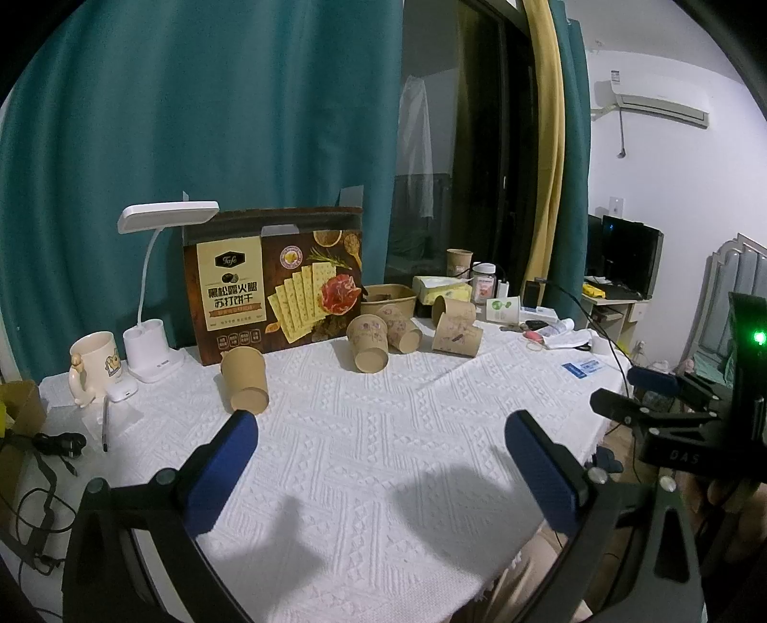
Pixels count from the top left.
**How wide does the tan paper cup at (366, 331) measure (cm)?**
5.9 centimeters

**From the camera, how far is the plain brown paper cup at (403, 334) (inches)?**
20.7 inches

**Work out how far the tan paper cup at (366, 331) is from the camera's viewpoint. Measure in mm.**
490 millimeters

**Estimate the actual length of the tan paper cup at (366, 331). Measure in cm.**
10.4 centimeters

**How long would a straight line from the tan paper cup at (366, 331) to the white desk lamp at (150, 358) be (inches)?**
15.6 inches

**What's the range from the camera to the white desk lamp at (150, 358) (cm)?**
40.6 centimeters

